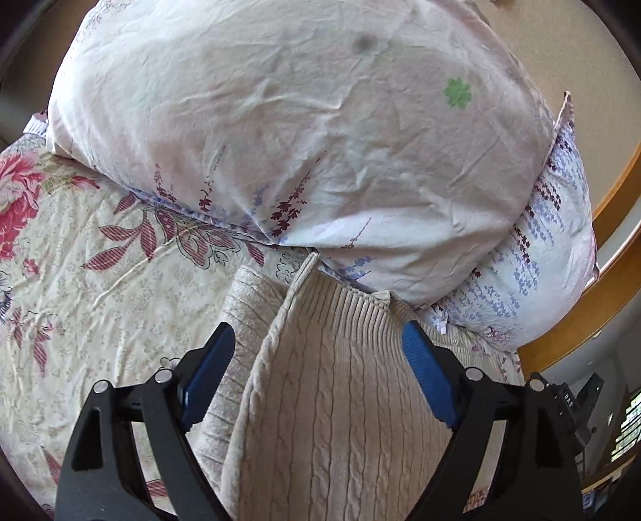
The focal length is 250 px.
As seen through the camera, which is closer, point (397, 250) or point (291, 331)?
point (291, 331)

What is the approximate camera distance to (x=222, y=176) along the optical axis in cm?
14.9

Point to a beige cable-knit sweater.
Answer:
(333, 401)

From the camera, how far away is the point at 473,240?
0.670 ft

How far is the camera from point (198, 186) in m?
0.155

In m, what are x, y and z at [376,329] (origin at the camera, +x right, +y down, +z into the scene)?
(0.055, 0.064, 0.226)

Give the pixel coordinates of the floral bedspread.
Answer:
(100,281)

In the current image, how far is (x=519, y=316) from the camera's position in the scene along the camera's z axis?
0.313 metres

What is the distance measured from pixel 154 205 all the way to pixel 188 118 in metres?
0.092

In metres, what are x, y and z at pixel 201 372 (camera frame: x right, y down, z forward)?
(-0.042, 0.039, 0.074)

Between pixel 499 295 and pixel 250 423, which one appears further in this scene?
pixel 499 295

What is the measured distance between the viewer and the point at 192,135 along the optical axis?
12.3cm

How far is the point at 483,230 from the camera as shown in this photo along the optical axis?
198mm

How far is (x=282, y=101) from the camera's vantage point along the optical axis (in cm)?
11.8

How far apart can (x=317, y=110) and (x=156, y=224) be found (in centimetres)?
14.7

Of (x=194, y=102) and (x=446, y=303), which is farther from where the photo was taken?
(x=446, y=303)

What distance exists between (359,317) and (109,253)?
215mm

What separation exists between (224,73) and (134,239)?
0.432ft

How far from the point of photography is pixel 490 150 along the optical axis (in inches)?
5.83
